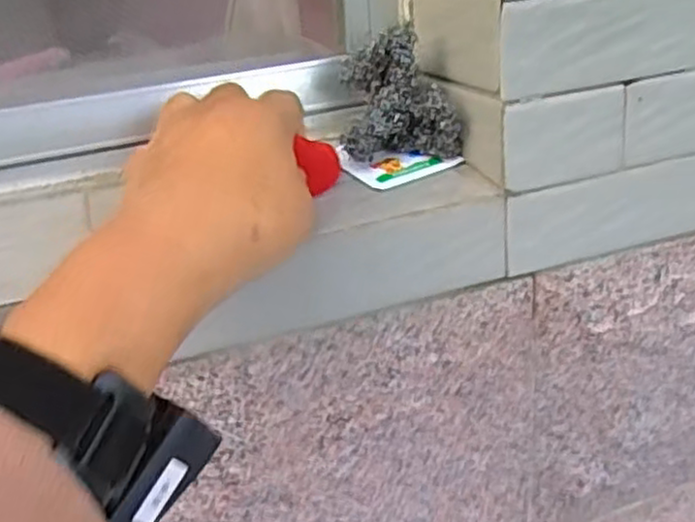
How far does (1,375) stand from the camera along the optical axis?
21.9cm

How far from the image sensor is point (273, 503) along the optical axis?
38.0 cm

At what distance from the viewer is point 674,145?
1.288ft

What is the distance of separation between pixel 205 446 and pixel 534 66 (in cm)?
23.0

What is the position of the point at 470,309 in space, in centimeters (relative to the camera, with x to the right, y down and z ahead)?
(6.6, 2.6, 38.5)

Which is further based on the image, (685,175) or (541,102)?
(685,175)

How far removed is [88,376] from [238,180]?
9.4cm

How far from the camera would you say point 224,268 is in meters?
0.260

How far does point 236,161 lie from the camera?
11.04 inches

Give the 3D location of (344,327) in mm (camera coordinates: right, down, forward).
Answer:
(-1, 34, 364)

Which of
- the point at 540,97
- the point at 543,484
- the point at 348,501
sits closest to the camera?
the point at 540,97

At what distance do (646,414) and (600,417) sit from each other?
35 mm

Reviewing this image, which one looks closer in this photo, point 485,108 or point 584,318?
point 485,108

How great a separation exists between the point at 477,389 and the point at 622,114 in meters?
0.166

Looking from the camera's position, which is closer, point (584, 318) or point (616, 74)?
point (616, 74)

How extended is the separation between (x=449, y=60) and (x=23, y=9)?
220 millimetres

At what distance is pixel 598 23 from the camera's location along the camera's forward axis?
1.157 feet

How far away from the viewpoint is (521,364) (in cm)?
41.2

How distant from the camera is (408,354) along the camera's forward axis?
37.9 cm

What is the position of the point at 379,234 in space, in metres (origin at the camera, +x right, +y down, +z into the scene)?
(0.015, -0.013, 0.349)

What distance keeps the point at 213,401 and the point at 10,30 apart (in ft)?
0.702

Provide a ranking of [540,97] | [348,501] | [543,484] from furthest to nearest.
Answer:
[543,484]
[348,501]
[540,97]

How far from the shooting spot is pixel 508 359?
0.404 metres
